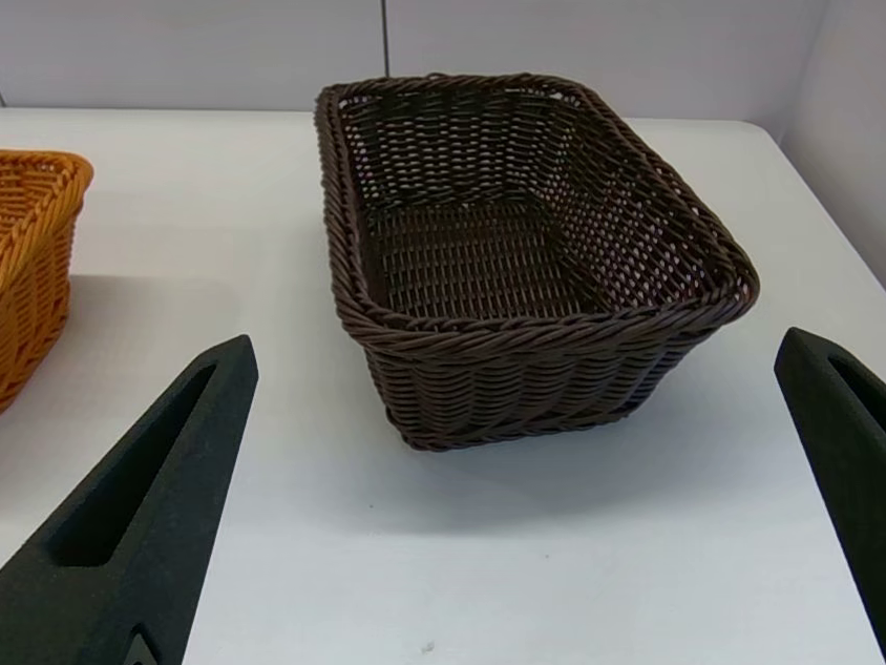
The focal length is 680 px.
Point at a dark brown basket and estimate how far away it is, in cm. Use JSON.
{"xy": [542, 269], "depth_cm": 50.1}
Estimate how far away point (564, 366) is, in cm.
32.5
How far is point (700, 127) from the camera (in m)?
0.737
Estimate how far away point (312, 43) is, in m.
0.701
